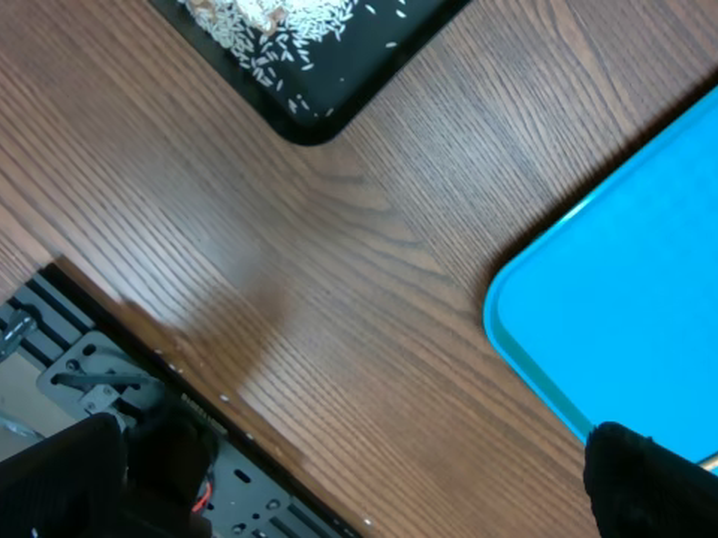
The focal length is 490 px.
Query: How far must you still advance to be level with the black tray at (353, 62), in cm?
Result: 25.2 cm from the fingertips.
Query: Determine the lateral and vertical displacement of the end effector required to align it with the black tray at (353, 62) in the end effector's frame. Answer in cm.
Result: Move the gripper 0.3 cm to the left and 5.6 cm up.
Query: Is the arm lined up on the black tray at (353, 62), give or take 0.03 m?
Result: nope
